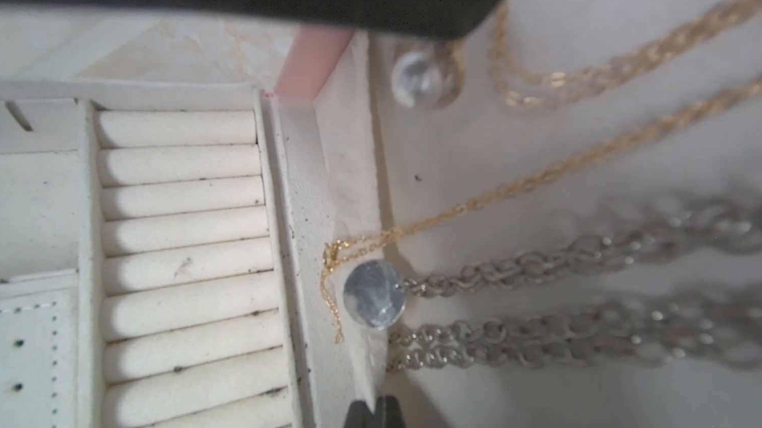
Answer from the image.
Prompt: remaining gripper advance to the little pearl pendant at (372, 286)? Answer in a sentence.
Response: The along-axis distance from the fingertips to the little pearl pendant at (372, 286) works out to 0.5in.

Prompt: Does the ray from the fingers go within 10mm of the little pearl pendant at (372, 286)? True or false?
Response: False.

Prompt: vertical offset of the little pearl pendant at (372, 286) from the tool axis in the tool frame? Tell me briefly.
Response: Move 1.2in up.

